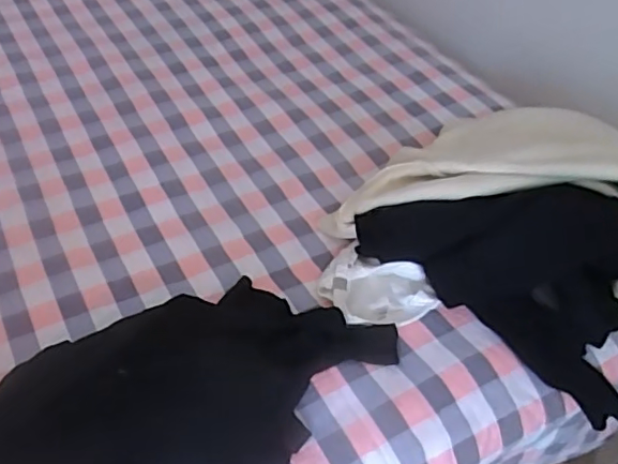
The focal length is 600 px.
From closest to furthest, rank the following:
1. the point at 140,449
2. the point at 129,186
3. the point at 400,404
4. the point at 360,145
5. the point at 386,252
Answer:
the point at 140,449 < the point at 400,404 < the point at 386,252 < the point at 129,186 < the point at 360,145

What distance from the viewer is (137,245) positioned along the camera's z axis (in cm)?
92.3

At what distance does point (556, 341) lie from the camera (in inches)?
35.28

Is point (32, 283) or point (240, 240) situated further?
point (240, 240)

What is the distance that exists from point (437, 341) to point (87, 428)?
0.481m

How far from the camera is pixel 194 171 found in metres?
1.059

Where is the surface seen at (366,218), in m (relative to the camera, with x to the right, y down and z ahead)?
(0.084, -0.022, 0.925)

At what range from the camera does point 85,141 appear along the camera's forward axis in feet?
3.505

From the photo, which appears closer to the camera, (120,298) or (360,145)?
(120,298)

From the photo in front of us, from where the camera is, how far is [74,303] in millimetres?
818

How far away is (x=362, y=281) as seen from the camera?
90.6cm

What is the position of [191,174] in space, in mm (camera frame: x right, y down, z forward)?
(-214, -105, 1058)

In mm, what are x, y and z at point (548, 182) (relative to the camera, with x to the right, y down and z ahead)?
(336, -71, 905)

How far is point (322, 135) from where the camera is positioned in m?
1.164

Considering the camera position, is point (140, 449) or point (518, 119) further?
point (518, 119)

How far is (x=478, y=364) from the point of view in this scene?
0.851 metres

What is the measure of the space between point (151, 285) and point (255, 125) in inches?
17.14

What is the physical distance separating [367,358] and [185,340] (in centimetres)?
24.6

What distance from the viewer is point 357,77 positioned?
1.309m

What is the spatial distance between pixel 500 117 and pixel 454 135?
0.288 ft

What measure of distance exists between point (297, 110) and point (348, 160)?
0.166 metres

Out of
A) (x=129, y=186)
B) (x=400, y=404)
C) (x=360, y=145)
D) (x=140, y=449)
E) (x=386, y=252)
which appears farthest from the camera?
(x=360, y=145)

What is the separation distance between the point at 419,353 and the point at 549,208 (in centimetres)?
26.1
